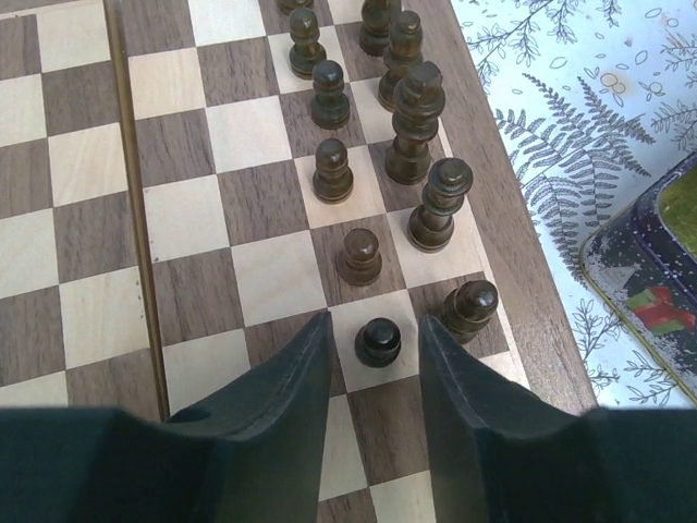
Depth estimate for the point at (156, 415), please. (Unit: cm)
15.8 cm
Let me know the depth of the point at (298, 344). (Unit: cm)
11.4 cm
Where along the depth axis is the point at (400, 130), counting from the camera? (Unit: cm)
15.5 cm
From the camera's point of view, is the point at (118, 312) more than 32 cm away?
no
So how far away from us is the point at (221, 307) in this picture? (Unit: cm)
16.9 cm
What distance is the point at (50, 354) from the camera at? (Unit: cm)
16.5 cm
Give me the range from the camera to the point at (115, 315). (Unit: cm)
16.9 cm
